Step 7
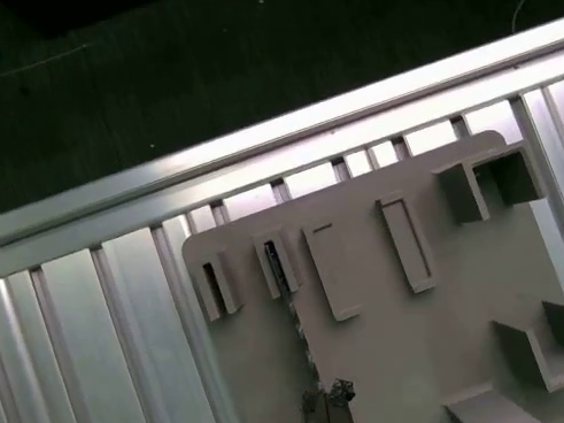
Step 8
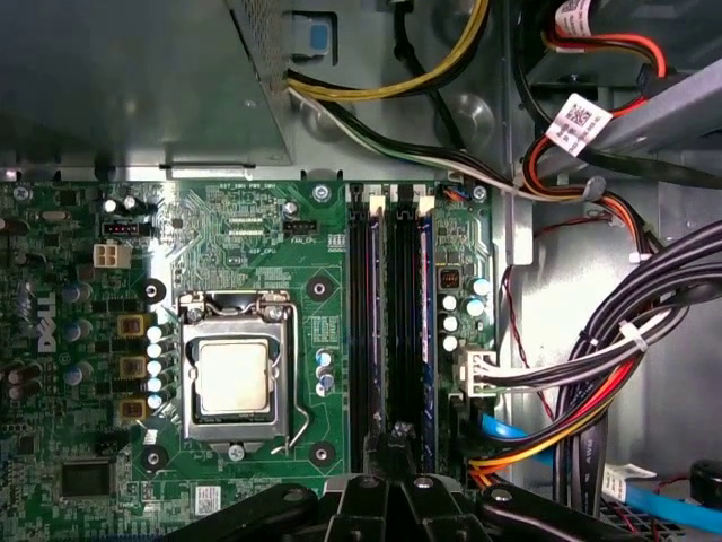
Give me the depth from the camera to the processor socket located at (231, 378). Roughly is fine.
20 centimeters
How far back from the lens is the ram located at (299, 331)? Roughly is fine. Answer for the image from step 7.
26 centimeters
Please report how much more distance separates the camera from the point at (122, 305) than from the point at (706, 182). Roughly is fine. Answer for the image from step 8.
6 centimeters
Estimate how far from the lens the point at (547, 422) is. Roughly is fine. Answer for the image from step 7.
26 centimeters
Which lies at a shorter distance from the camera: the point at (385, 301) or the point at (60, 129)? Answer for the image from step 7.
The point at (385, 301)
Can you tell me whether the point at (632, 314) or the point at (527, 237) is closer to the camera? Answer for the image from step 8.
The point at (632, 314)
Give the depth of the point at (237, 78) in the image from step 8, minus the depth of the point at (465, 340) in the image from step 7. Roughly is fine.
-15 centimeters
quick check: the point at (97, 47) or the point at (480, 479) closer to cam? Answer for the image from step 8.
The point at (97, 47)
